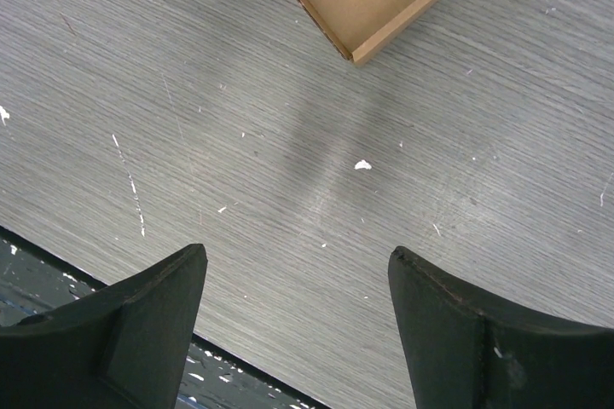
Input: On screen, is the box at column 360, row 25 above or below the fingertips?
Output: Above
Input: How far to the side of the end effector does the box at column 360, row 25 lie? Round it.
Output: Right: 4 centimeters
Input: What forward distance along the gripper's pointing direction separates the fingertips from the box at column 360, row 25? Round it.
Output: 14 centimeters
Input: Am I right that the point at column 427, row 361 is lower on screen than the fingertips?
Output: Yes
